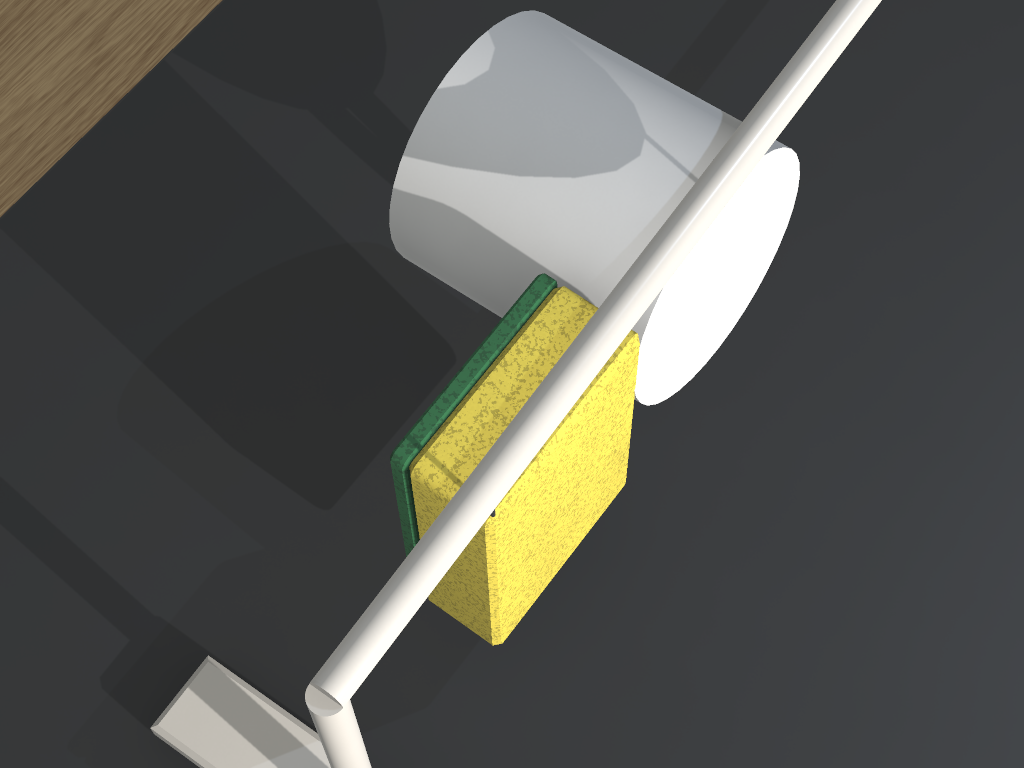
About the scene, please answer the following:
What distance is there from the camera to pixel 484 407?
578mm

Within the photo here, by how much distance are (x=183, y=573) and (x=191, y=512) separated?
0.073 ft

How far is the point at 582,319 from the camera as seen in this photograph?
58.9cm

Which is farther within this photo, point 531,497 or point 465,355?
point 465,355

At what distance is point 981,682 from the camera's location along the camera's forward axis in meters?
0.69

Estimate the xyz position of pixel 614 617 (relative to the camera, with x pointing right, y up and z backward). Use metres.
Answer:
(0.034, -0.079, -0.703)

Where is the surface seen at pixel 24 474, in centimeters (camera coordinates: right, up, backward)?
(-17.0, -3.2, -72.8)

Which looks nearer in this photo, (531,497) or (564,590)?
(531,497)

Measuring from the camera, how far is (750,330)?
0.75 metres

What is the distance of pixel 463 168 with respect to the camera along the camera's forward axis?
24.17 inches

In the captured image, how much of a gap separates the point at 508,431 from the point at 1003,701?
23.6 centimetres

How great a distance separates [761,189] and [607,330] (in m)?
0.09

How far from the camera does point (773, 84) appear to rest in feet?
1.93

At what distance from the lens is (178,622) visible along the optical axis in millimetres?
705

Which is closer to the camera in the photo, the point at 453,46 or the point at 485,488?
the point at 485,488

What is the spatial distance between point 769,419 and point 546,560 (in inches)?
4.83

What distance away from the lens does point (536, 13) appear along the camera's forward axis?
643 mm
